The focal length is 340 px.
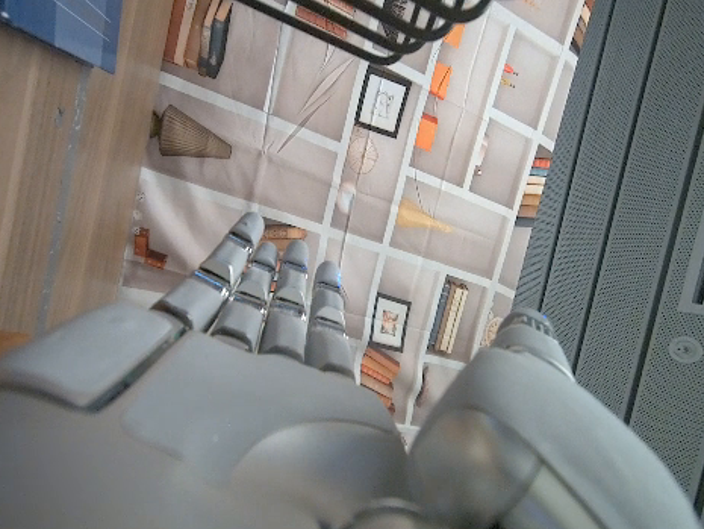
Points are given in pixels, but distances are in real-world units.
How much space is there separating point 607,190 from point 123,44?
64.83 inches

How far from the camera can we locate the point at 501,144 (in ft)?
2.663

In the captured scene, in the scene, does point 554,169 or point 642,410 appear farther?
point 554,169

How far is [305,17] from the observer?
0.611 metres

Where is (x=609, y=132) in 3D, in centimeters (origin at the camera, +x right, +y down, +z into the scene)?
(100.0, -47.6, 149.3)

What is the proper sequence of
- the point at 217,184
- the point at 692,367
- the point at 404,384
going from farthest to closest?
the point at 692,367 → the point at 404,384 → the point at 217,184

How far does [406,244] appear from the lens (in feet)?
2.464

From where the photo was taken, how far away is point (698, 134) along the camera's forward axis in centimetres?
124.6

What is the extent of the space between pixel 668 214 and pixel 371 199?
1145 mm

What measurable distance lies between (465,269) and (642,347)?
2.786 feet

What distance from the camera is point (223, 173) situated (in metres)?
0.582

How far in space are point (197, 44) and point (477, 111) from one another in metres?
0.571

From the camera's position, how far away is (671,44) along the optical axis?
1.374 meters

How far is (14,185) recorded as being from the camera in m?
0.213

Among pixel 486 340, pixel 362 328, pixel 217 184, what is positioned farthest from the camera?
pixel 486 340

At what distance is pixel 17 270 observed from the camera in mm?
233

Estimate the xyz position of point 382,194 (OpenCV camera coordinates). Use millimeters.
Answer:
(57, -131, 712)

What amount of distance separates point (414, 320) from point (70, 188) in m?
0.665

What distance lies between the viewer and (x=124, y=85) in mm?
389

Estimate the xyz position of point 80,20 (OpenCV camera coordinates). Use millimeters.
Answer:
(-189, -157, 219)

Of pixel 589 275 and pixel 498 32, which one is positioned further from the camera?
pixel 589 275

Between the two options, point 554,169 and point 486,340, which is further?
point 554,169

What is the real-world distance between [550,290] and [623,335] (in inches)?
12.26
